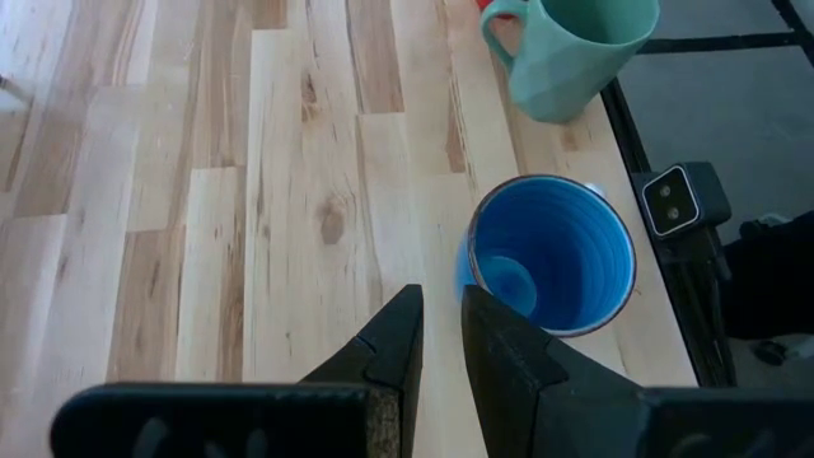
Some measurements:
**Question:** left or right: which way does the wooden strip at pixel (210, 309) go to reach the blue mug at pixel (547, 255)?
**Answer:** right

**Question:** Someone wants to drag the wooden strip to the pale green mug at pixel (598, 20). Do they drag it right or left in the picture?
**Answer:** right

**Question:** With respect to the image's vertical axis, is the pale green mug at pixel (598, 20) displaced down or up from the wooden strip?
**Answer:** up

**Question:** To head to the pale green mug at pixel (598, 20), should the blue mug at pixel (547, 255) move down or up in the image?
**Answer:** up

